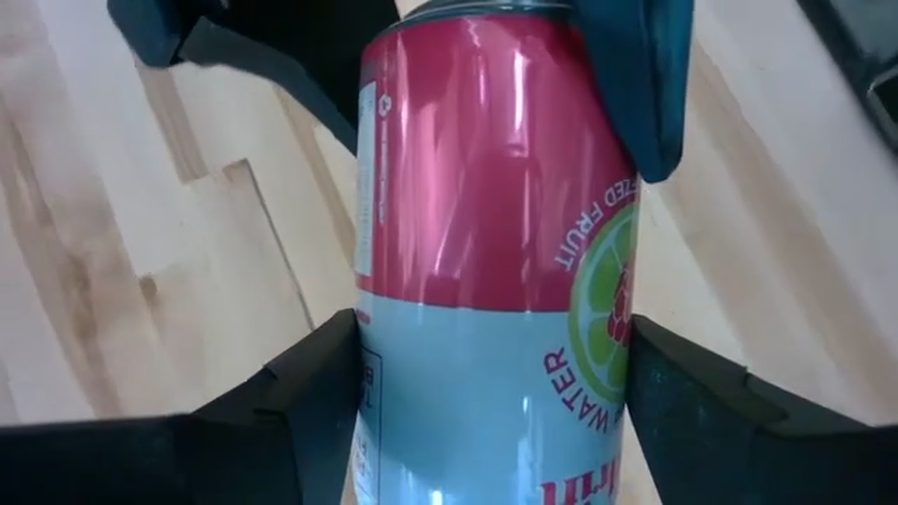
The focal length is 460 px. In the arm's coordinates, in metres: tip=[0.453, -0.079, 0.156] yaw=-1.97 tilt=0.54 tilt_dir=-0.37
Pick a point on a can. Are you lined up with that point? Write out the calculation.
Can: at (500, 183)
Going straight down, the gripper lands at: (494, 336)
Error right in the image ≈ -0.001 m
Error up in the image ≈ 0.027 m
Image right, in the arm's axes = (cos(yaw), sin(yaw)) = (cos(-1.97), sin(-1.97)) = (-0.389, -0.921)
Image up, in the arm's axes = (-sin(yaw), cos(yaw)) = (0.921, -0.389)
Move = error right · image right + error up · image up = -0.001 · (-0.389, -0.921) + 0.027 · (0.921, -0.389) = (0.025, -0.010) m
New position = tip + move = (0.453, -0.079) + (0.025, -0.010) = (0.478, -0.089) m
Distance to move = √(0.025² + (-0.010)²) = 0.027 m
Lined up (within 0.02 m)? 0.027 ≥ 0.02, so no
